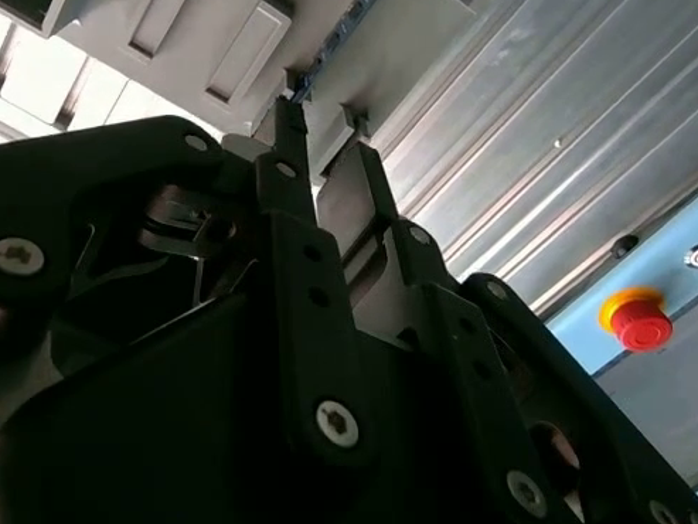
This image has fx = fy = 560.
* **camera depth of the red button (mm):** 310
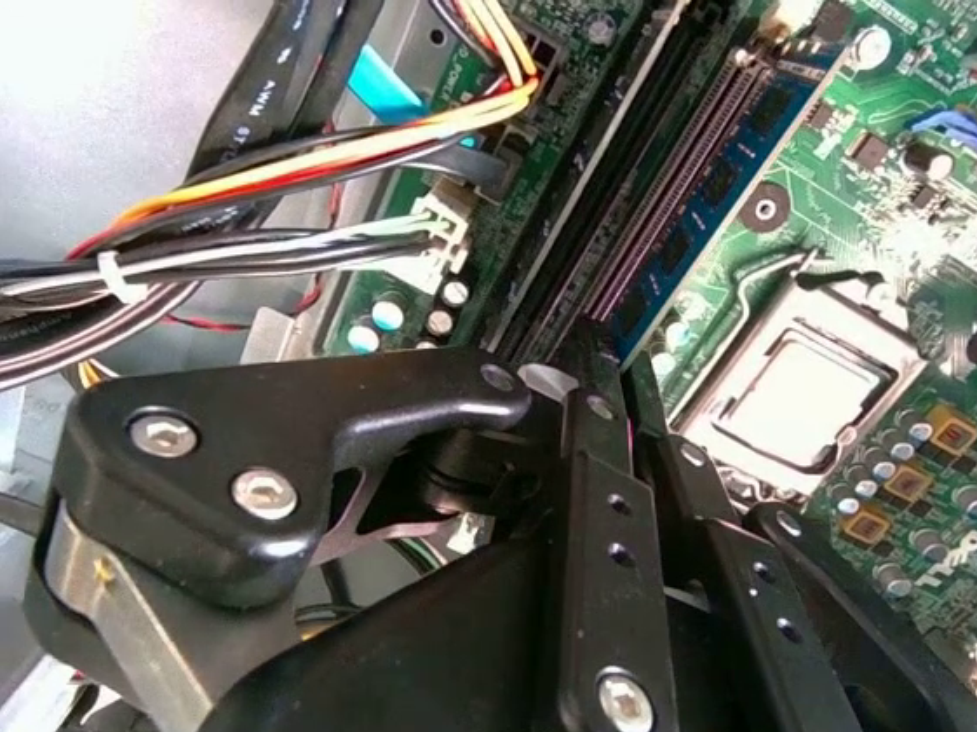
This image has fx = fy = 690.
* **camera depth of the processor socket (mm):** 186
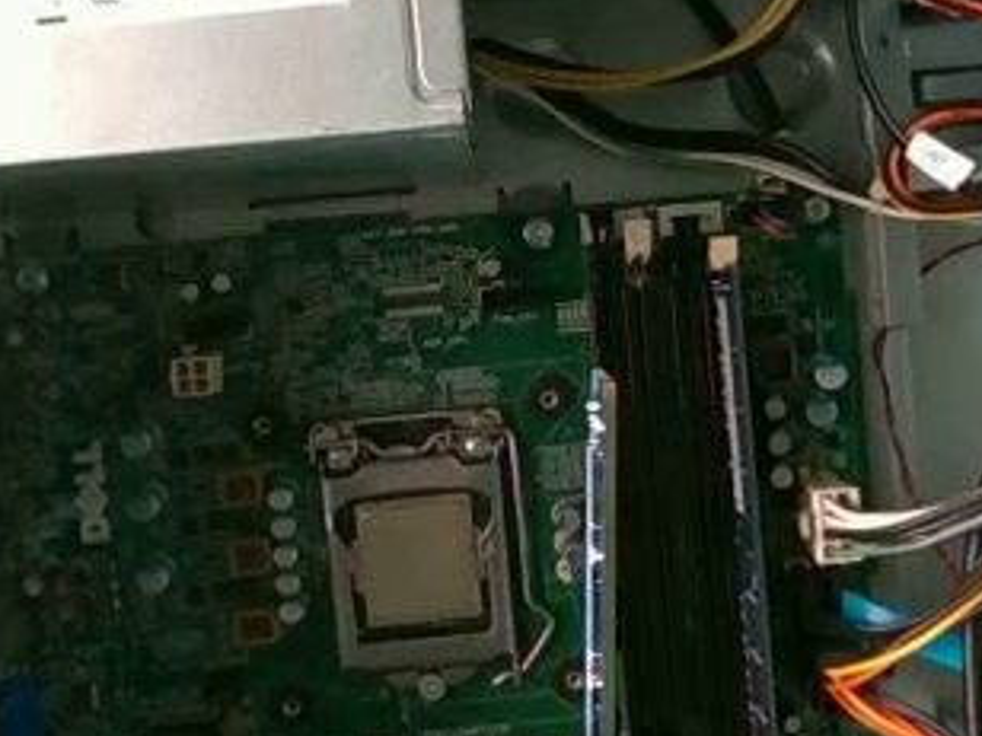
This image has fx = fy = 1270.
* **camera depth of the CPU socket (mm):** 327
